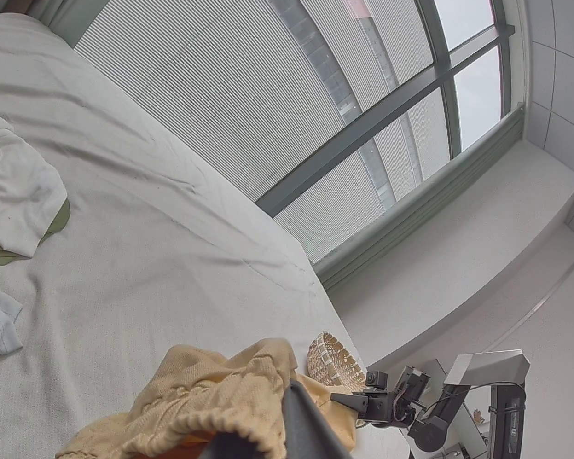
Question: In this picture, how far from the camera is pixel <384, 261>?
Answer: Approximately 83.0 in

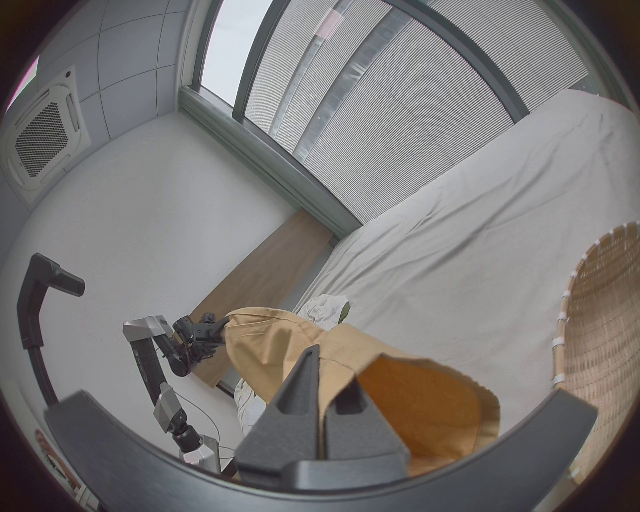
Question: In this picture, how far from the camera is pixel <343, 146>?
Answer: Approximately 44.9 in

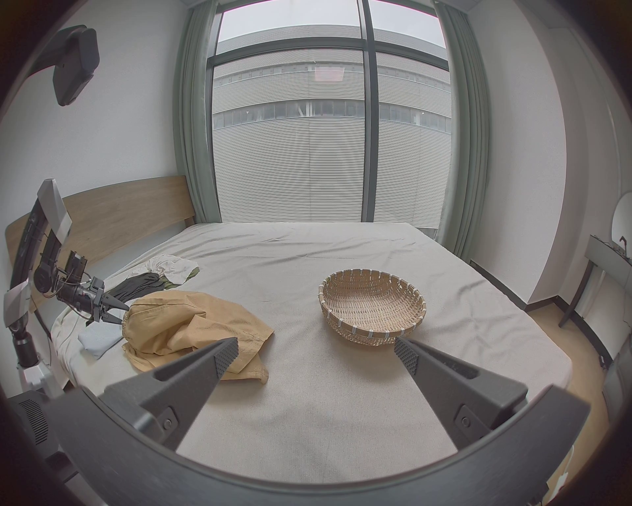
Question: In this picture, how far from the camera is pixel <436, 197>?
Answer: Approximately 50.4 in

